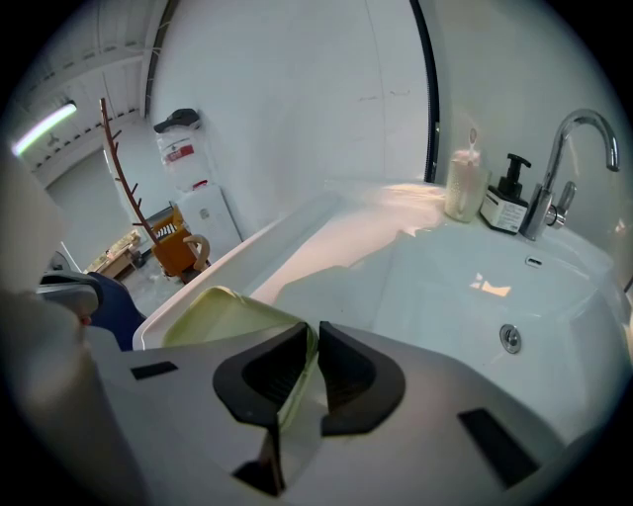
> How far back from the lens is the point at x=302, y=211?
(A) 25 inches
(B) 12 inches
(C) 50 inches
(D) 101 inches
(B) 12 inches
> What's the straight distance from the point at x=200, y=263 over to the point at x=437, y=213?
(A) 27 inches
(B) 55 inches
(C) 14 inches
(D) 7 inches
(A) 27 inches
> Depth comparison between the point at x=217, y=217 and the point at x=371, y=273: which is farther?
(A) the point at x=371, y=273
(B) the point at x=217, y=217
(B) the point at x=217, y=217
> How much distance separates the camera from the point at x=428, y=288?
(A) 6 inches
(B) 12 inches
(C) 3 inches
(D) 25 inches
(A) 6 inches
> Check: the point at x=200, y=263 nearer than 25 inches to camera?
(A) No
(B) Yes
(B) Yes
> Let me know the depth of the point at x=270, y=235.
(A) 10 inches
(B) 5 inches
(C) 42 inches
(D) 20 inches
(A) 10 inches
